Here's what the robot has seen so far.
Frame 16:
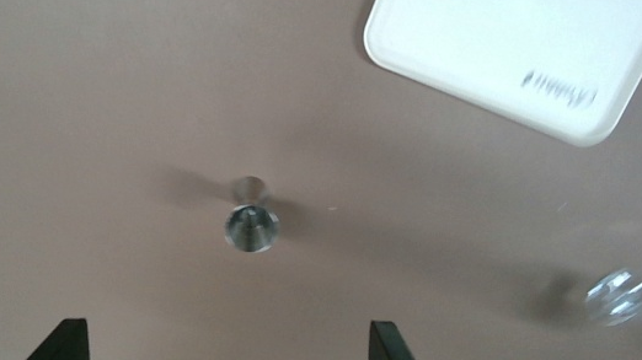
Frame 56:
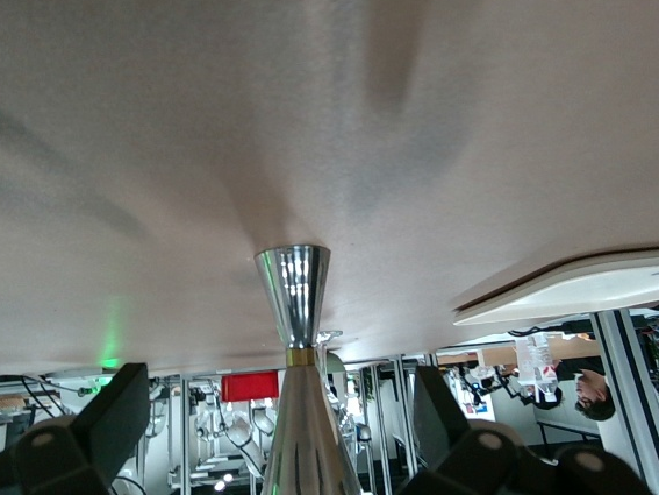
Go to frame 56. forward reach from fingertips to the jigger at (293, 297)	6.1 centimeters
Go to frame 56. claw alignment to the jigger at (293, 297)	0.2 centimeters to the right, then 1.9 centimeters up
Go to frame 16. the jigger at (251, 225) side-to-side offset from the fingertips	0.3 centimeters to the right
